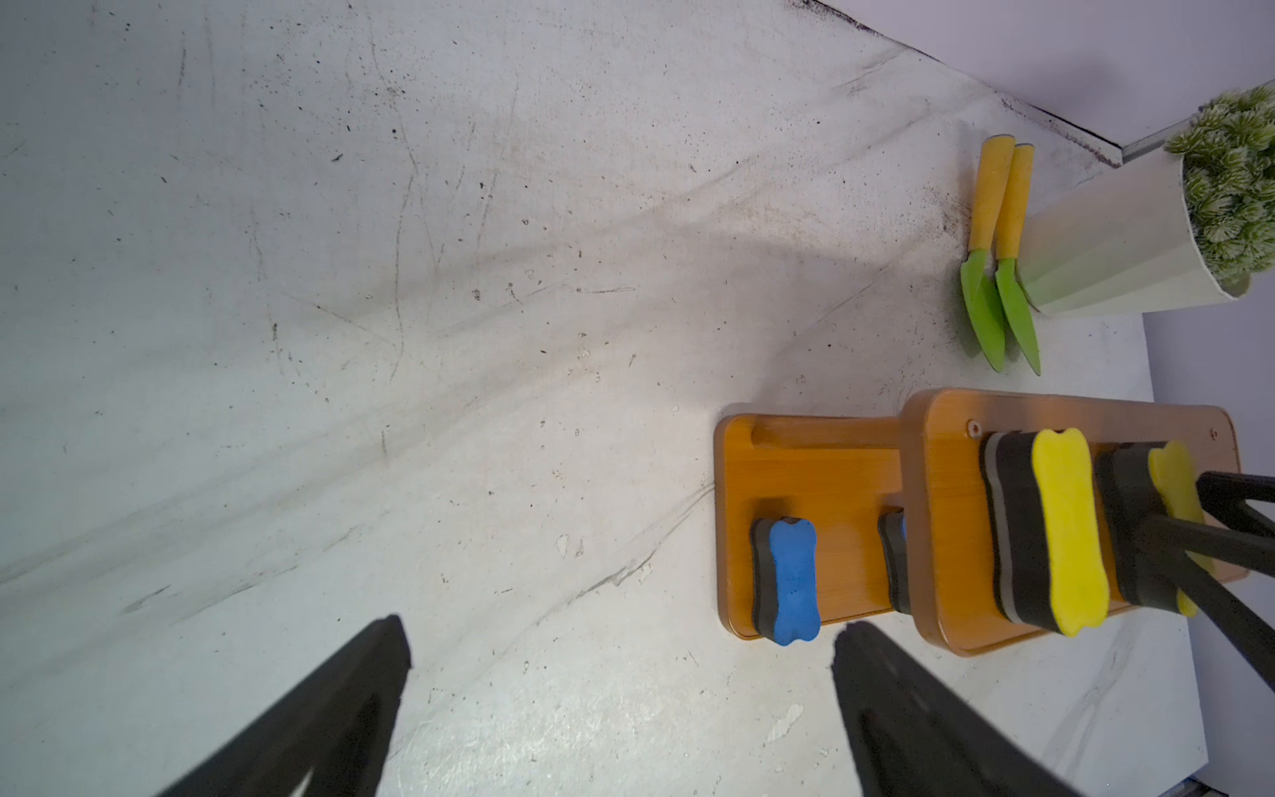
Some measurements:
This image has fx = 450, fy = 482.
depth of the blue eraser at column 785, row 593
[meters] 0.276
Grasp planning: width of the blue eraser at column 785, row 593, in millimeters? 39
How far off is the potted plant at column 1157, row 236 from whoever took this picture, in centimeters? 36.5
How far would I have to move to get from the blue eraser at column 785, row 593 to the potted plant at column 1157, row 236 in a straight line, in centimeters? 41.9
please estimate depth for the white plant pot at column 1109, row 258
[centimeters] 39.5
